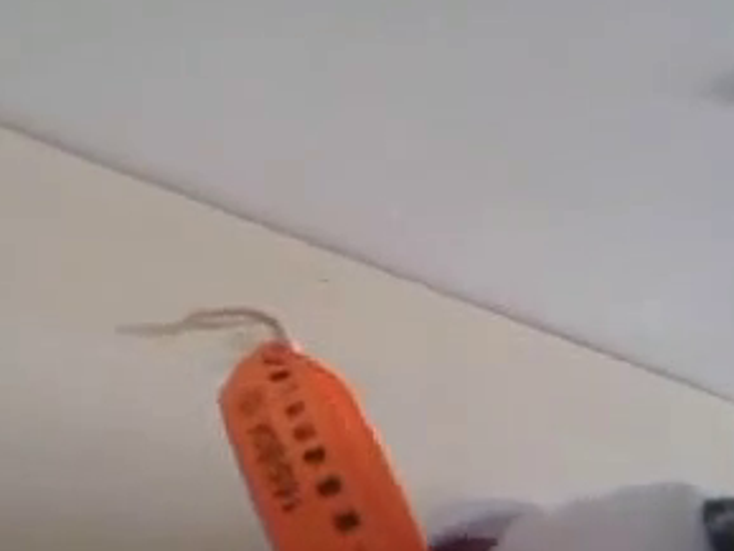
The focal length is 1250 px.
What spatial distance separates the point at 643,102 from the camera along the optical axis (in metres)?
0.343

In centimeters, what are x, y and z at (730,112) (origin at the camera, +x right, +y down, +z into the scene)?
(10.0, -4.5, 35.7)

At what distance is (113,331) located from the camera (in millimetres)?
304

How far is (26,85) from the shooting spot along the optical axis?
288 millimetres

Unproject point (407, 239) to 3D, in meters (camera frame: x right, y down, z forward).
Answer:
(0.013, -0.011, 0.394)

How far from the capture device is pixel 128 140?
31.7 cm

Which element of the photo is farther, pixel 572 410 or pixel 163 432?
pixel 572 410

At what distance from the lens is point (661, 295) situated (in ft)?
1.550

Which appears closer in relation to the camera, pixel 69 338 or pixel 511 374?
pixel 69 338

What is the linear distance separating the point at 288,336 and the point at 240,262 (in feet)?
0.084

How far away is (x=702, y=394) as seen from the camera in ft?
1.938

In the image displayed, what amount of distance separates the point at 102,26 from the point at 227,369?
0.102 m

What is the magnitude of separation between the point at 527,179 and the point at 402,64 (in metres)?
0.078

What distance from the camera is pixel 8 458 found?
0.865ft

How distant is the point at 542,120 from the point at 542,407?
15.2cm

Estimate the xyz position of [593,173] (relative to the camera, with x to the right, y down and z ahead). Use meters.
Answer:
(0.066, -0.030, 0.375)

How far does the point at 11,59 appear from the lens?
10.96 inches

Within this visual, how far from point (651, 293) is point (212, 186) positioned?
0.636ft

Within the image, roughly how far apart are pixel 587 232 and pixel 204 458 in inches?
6.38

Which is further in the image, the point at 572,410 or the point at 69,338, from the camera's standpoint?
the point at 572,410

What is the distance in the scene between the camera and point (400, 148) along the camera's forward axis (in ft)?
1.129
